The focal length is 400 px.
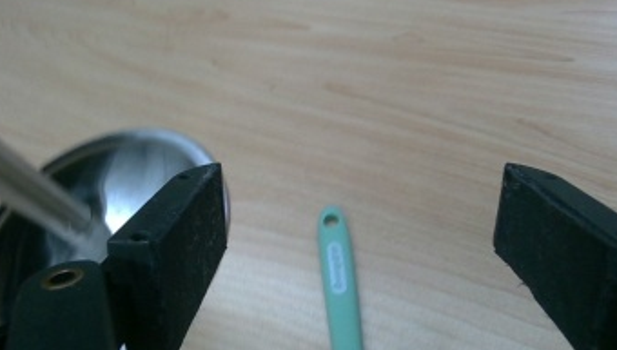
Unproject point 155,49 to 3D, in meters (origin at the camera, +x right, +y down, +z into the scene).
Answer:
(-0.119, -0.097, 0.308)

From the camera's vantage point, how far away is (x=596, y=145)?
0.197 meters

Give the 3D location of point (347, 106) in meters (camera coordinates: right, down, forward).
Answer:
(0.024, -0.043, 0.242)

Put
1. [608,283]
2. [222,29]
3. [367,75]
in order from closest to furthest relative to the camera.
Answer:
[608,283]
[367,75]
[222,29]

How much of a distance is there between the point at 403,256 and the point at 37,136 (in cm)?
25.7

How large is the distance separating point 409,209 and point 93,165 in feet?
0.626

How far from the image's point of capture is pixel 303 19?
0.978ft

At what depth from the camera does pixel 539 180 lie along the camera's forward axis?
0.083 metres

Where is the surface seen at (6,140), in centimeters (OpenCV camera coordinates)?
(-20.8, -2.4, 28.0)

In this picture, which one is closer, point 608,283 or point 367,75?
point 608,283

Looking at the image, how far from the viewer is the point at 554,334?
0.157 metres

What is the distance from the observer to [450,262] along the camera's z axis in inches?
7.07

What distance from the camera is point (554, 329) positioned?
0.158m

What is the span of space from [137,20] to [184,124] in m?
0.141

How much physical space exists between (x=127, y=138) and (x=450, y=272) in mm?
204

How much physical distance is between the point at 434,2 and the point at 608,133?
0.150 meters

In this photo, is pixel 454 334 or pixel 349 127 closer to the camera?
pixel 454 334

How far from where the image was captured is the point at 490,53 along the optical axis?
0.805 ft

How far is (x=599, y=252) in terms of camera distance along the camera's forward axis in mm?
65

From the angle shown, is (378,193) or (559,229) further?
(378,193)

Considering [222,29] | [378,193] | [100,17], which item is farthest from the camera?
[100,17]

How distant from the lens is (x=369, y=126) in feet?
0.756

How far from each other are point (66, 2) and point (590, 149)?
44.0 cm
